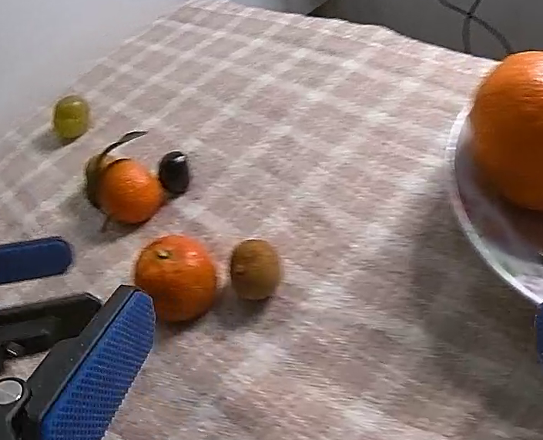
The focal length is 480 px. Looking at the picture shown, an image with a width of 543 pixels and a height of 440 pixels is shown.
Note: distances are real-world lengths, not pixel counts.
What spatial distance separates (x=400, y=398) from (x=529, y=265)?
74mm

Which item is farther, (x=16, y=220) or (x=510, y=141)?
(x=16, y=220)

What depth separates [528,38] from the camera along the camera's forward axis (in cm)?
51.1

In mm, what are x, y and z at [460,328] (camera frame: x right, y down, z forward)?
(78, 48, 186)

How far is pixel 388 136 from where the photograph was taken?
0.893ft

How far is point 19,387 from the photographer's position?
77 mm

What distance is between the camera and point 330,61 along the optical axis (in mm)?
336

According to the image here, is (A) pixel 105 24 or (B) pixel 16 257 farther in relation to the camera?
(A) pixel 105 24

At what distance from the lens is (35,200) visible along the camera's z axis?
31.2cm

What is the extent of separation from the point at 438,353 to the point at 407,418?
0.031 meters

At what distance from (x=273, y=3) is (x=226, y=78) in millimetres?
325

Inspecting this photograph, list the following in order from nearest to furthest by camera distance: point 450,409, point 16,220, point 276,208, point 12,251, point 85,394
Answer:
point 85,394 < point 450,409 < point 12,251 < point 276,208 < point 16,220

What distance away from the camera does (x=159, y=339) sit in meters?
0.216

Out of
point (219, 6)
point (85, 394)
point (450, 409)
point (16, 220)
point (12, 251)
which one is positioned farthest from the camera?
point (219, 6)

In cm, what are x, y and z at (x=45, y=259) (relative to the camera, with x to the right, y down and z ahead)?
(-10.7, 2.1, 20.6)

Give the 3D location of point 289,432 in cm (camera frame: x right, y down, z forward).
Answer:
(0.5, 8.4, 17.3)

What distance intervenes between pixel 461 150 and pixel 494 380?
0.105 meters

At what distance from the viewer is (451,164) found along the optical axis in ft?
0.654

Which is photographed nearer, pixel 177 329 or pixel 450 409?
pixel 450 409

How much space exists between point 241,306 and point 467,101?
18.8cm

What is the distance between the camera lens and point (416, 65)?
312 millimetres

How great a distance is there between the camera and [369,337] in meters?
0.196

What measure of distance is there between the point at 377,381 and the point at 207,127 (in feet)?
0.684
